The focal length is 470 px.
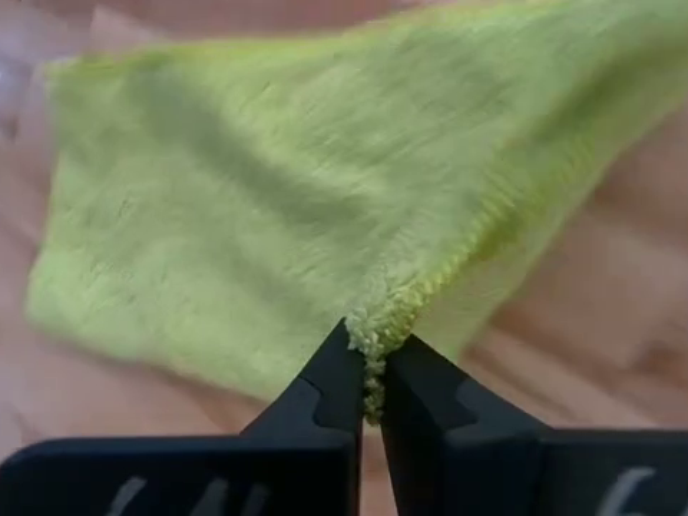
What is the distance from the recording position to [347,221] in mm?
172

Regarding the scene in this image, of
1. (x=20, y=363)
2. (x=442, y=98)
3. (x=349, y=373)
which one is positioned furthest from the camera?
(x=20, y=363)

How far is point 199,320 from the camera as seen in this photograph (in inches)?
8.07

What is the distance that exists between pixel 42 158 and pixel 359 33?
0.201 meters

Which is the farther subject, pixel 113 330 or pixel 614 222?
pixel 113 330

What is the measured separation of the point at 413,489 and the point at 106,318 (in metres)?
0.206

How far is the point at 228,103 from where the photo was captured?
19.2 cm

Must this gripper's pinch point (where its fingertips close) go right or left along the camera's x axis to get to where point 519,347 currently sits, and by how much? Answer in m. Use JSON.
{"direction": "right", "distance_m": 0.049}

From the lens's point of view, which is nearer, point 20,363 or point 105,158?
point 105,158

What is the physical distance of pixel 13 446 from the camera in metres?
0.277

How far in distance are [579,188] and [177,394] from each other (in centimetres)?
18.7

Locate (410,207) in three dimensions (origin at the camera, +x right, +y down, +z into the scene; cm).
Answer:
(2.2, -1.7, 16.1)

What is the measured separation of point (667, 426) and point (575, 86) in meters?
0.100

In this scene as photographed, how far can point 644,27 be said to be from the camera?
5.11 inches

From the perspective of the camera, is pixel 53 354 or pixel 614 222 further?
pixel 53 354

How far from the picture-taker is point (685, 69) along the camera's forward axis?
0.429 feet

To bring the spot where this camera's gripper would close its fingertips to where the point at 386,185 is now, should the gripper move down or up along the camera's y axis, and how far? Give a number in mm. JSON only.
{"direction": "up", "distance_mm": 44}

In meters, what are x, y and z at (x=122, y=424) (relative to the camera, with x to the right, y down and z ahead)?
(-0.113, 0.085, 0.233)

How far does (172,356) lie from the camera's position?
0.212 meters

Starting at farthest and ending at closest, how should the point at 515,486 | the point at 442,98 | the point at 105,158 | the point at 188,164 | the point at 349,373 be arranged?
the point at 105,158
the point at 188,164
the point at 442,98
the point at 349,373
the point at 515,486

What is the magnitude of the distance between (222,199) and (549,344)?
0.137 metres

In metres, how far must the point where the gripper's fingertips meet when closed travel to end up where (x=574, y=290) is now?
0.073

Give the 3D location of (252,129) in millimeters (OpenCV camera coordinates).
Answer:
(-37, -52, 187)

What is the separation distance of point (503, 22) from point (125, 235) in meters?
0.187

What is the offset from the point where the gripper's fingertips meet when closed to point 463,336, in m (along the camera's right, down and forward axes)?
(0.033, 0.007, 0.048)

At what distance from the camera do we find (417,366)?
0.081 metres

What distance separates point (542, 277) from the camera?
14.8cm
